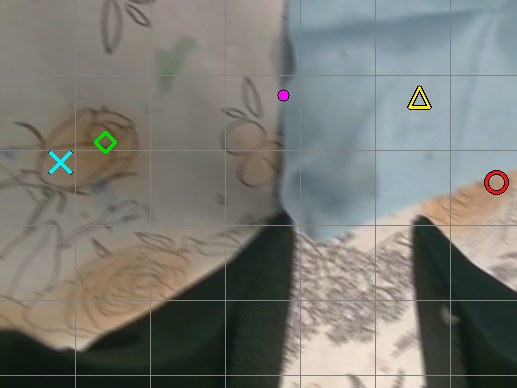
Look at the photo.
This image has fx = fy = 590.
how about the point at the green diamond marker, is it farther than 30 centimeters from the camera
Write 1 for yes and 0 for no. 0
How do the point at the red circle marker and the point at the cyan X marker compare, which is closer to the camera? point at the cyan X marker
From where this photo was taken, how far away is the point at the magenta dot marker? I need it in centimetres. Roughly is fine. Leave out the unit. 13
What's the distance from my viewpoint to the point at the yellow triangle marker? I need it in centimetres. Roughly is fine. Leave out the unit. 15
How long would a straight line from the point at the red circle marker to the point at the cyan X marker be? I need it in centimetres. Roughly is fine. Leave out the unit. 13
